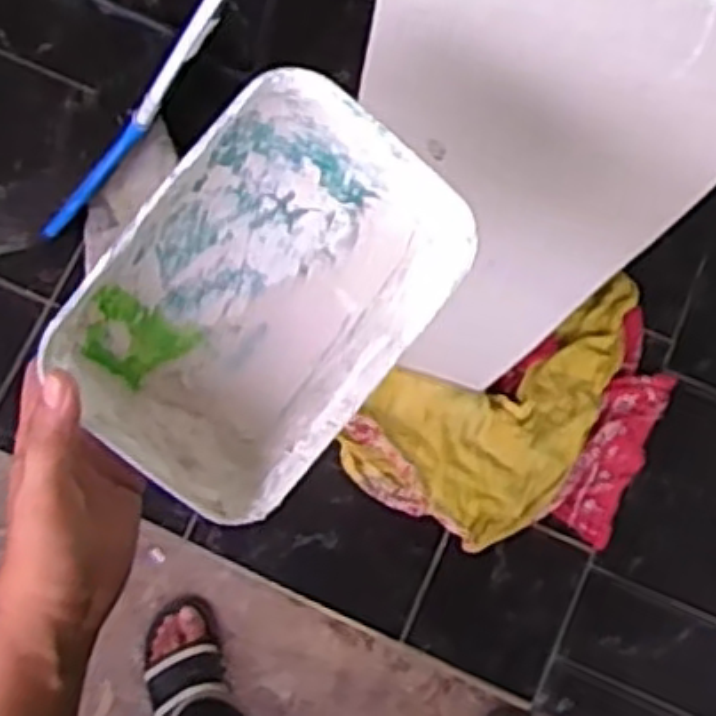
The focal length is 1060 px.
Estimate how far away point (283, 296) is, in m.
0.49
